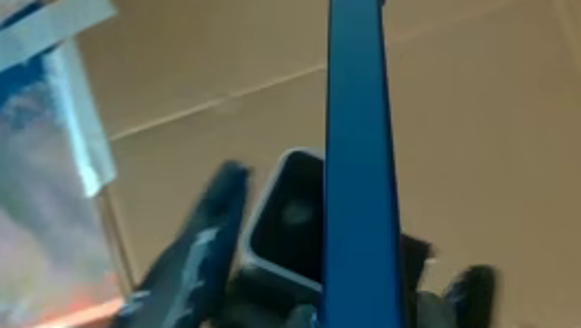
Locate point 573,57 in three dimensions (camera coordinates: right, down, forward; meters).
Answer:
(0.335, -0.125, 0.811)

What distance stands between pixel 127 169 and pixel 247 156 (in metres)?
0.145

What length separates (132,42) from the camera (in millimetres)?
877

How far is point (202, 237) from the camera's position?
13.9cm

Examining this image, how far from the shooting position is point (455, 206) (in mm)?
823

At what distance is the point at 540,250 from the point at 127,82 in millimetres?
529

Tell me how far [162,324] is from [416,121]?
28.43 inches

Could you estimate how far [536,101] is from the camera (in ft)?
2.672

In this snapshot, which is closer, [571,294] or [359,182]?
[359,182]

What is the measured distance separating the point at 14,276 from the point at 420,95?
20.67 inches

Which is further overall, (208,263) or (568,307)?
(568,307)

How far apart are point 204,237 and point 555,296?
753mm

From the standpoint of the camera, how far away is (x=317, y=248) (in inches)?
8.82

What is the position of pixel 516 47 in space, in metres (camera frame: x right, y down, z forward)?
(0.270, -0.139, 0.820)

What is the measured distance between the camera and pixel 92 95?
87.7cm

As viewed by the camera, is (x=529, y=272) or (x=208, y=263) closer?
(x=208, y=263)

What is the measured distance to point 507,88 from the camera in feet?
2.689

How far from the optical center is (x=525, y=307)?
811 mm

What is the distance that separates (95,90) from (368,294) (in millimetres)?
841

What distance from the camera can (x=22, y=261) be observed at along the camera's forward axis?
2.861ft

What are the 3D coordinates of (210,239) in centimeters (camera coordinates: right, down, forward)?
(-1.5, 1.4, 14.3)

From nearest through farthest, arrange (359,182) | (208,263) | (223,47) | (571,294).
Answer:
(359,182), (208,263), (571,294), (223,47)

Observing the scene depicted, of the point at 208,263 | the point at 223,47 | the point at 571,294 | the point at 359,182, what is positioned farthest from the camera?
the point at 223,47
